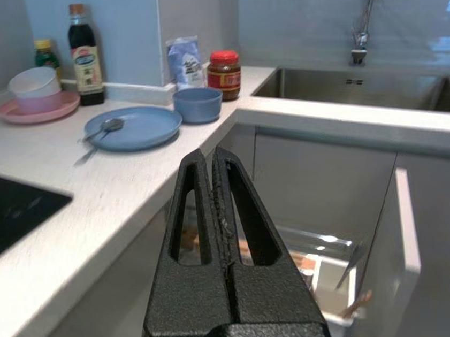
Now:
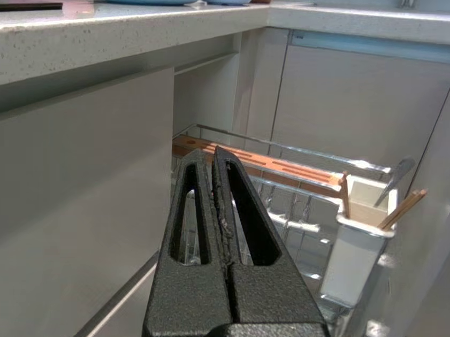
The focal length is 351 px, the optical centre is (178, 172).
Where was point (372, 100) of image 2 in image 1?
[332, 179]
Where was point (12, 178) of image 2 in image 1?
out of view
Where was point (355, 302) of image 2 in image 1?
out of view
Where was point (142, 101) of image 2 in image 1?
[145, 247]
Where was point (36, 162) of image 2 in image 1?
out of view
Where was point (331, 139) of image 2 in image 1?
[302, 208]
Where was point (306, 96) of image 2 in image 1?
[277, 176]
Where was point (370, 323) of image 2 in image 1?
out of view
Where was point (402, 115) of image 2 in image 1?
[357, 190]
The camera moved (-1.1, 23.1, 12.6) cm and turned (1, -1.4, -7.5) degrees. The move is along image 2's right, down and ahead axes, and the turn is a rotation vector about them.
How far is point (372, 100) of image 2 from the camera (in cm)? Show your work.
Match in image 1: (332, 179)
Lens distortion: small
Without the rotation = (332, 179) rotated by (-1, 1.4, 7.5) degrees = (340, 206)
Shift in y = 206 − 100 = 106 px
Pixels from centre = 206 − 172 = 34 px
Depth = (focal length × move down − pixels from centre × move ahead) / shift = (351 × 23.1 − 34 × 12.6) / 106 = (8108.1 − 428.4) / 106 = 7679.7 / 106 = 72.5 cm
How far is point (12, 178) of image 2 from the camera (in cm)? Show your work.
Match in image 1: out of view, so can't triangulate
Depth by eye ≈ 33.8 cm
